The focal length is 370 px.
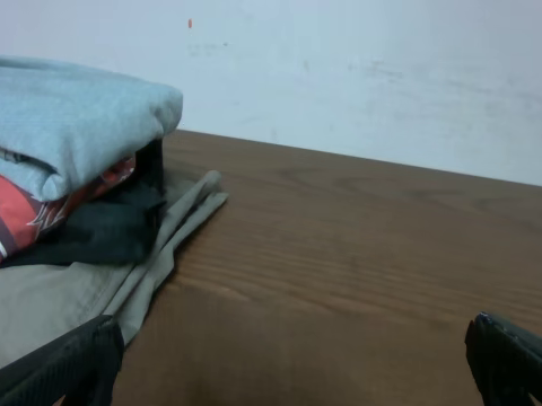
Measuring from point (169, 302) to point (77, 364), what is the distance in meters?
0.239

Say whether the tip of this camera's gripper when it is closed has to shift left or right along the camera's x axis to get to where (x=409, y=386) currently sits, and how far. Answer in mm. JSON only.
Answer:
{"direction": "right", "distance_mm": 96}

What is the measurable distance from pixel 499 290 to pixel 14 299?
410mm

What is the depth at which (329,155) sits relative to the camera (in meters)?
0.601

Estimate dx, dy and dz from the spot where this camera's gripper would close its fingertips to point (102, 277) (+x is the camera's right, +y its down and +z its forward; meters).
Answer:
(-0.118, 0.016, 0.157)

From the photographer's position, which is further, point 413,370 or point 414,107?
point 414,107

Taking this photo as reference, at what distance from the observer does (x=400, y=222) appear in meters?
0.450

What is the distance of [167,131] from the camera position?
326mm

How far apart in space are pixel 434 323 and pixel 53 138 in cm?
32.3

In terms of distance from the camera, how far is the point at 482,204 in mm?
511

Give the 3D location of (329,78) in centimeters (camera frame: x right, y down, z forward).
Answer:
(8.9, -18.9, 55.1)

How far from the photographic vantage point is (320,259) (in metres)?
0.373

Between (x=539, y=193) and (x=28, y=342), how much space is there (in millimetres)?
680

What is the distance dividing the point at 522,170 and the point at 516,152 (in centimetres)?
3.7

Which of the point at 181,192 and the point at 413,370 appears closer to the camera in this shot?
the point at 413,370

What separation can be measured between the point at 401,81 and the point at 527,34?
179mm

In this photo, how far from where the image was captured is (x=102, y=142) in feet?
0.837

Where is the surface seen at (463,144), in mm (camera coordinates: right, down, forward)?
(313, -95, 573)

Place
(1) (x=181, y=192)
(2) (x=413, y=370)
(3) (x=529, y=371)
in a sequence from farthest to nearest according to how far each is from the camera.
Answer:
(1) (x=181, y=192)
(2) (x=413, y=370)
(3) (x=529, y=371)

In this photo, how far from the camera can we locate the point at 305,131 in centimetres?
60.0

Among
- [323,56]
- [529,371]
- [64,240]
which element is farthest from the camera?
[323,56]

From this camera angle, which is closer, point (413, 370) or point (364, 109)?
point (413, 370)

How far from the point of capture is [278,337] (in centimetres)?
28.8

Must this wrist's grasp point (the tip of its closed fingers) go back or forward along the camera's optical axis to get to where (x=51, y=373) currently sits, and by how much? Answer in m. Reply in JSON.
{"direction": "back", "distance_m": 0.024}

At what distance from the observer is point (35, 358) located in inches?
2.78

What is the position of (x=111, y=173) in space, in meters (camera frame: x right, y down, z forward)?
(-0.119, -0.022, 0.282)

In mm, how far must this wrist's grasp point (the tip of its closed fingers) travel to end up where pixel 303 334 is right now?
212
